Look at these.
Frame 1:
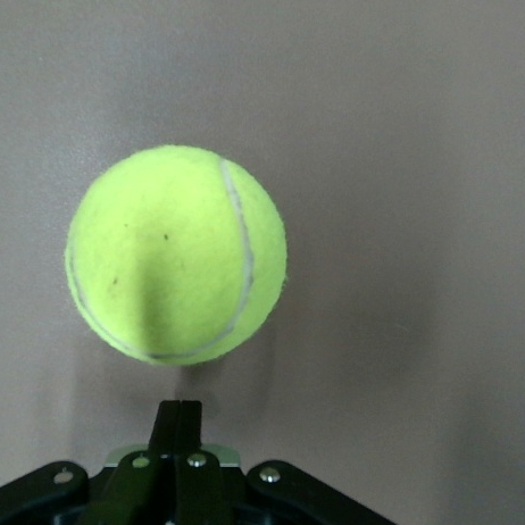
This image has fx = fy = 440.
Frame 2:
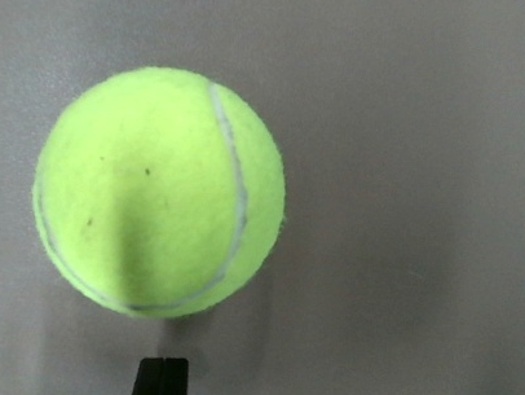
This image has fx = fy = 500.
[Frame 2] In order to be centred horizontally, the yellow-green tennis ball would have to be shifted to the right.
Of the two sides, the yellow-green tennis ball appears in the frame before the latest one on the left.
